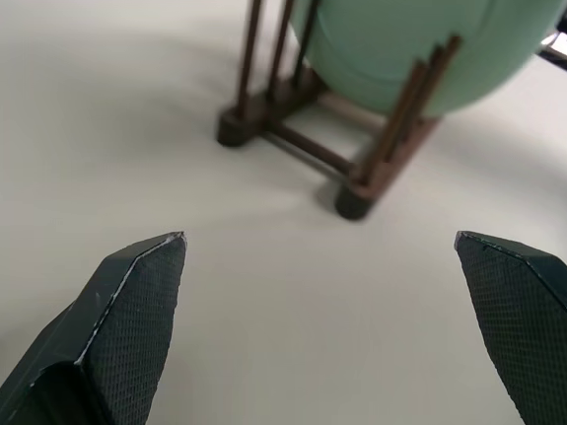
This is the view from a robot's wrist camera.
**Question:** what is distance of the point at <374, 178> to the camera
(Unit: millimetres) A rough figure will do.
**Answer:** about 220 mm

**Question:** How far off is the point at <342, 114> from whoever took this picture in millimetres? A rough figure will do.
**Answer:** about 298 mm

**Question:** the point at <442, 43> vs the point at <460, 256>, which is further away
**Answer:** the point at <442, 43>

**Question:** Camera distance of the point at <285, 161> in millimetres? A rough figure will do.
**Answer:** about 242 mm

